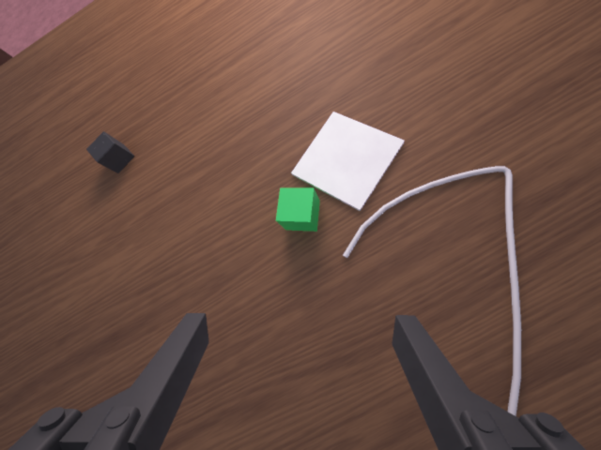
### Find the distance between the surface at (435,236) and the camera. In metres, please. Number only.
0.265

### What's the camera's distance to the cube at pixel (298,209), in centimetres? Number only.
27.0

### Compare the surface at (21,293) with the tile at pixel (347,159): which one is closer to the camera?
tile at pixel (347,159)

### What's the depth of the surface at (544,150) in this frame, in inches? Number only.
10.4

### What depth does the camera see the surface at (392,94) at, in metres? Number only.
0.321

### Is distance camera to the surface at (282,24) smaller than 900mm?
Yes

